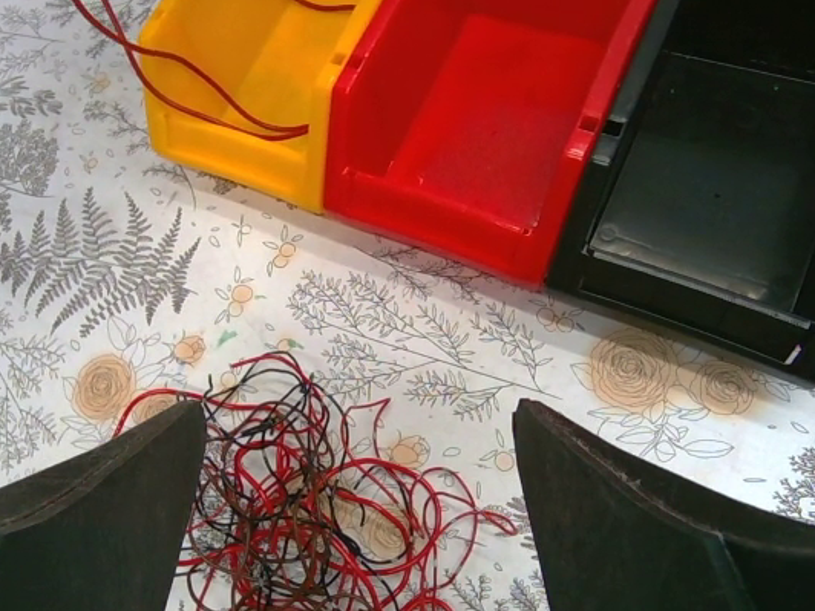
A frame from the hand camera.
[request] Find which of the black plastic bin located at 708,228 and the yellow bin located at 276,52 is closer to the robot's fingertips.
[reply] the black plastic bin
[request] How far sideways must you move the gripper to be aligned with the red plastic bin located at 477,88? Give it in centimetres.
[reply] right: 6.7cm
[request] How much does the wrist need to advance for the fingertips to be even with the red plastic bin located at 477,88? Give it in centimetres.
[reply] about 26.2cm
